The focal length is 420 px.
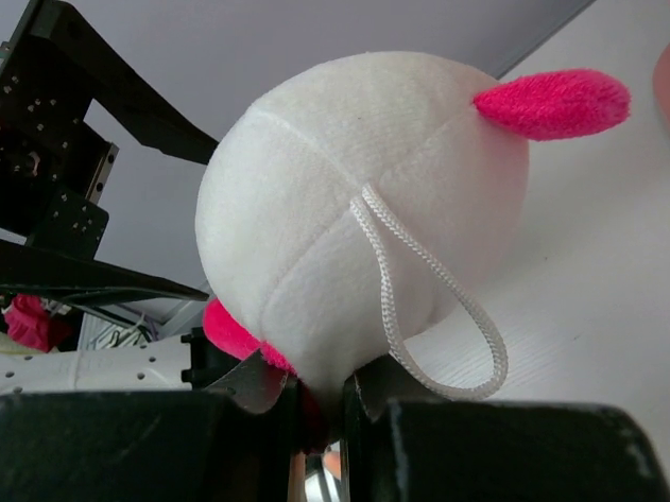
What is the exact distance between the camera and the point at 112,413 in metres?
0.033

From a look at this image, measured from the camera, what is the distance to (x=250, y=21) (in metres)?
0.512

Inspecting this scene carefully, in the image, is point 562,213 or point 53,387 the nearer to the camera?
point 53,387

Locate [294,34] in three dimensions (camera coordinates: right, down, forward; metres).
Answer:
(-0.052, -0.280, 0.536)

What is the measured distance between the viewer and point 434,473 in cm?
3.0

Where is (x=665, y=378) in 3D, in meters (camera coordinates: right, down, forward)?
(0.250, 0.096, 0.310)

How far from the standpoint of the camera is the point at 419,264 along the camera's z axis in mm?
91

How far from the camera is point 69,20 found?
0.191 metres

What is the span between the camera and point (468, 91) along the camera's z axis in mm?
102

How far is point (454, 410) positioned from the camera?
3.3cm

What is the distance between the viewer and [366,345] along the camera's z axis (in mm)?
92

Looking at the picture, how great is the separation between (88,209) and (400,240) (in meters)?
0.227

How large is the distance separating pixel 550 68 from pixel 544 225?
0.234 meters

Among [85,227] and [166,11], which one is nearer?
[85,227]

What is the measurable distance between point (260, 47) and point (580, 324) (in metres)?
0.485

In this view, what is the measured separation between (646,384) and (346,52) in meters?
0.505

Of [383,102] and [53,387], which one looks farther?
[53,387]

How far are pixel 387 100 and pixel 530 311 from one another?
36.0cm

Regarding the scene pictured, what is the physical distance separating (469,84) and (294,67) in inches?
20.16

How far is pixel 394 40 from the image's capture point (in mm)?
575

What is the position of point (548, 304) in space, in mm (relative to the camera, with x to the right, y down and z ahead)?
(201, 50, 388)

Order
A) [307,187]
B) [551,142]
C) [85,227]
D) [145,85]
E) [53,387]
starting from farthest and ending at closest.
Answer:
[551,142] > [53,387] > [85,227] > [145,85] > [307,187]

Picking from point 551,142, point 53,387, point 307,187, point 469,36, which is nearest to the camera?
point 307,187
